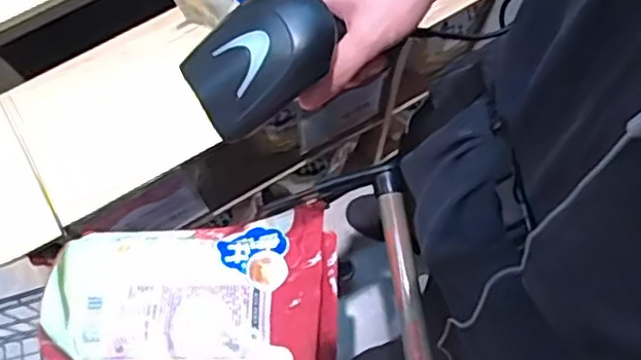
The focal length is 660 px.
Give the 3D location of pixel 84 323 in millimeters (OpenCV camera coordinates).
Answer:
(-226, 138, 648)

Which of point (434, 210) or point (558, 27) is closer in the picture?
point (558, 27)

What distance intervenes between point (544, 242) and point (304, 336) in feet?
1.03

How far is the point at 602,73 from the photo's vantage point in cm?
30.8

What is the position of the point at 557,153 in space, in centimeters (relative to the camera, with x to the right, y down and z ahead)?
(13.1, -1.4, 35.8)

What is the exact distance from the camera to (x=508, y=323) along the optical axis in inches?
18.82

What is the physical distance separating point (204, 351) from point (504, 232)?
311 millimetres

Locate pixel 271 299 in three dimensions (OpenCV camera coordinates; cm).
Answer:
(-4.8, 11.8, 65.3)

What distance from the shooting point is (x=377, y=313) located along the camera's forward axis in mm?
1478

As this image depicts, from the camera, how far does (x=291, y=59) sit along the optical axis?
402mm

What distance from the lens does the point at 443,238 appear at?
1.723ft

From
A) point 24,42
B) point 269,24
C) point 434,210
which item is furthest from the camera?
point 24,42

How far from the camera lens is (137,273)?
26.45 inches

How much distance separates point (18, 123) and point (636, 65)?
0.82 meters

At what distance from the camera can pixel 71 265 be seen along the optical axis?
0.68 meters

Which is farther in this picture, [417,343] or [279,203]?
[279,203]

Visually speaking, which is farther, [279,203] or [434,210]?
[279,203]

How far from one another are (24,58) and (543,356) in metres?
0.70

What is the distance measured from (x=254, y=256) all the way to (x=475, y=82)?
0.28 m

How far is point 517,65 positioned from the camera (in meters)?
0.42

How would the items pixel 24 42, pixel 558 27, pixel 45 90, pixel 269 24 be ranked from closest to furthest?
1. pixel 558 27
2. pixel 269 24
3. pixel 24 42
4. pixel 45 90

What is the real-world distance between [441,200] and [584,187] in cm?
23.0

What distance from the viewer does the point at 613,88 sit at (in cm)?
29.6
